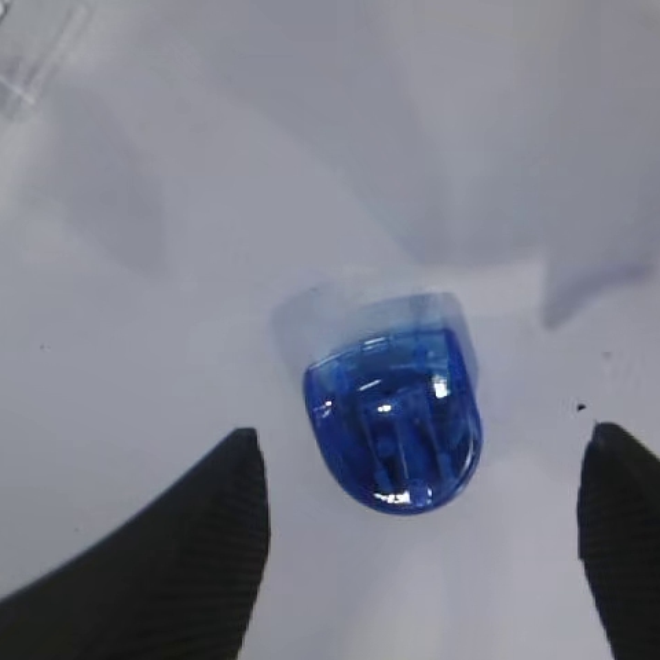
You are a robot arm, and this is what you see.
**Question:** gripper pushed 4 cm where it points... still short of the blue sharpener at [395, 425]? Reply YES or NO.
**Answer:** NO

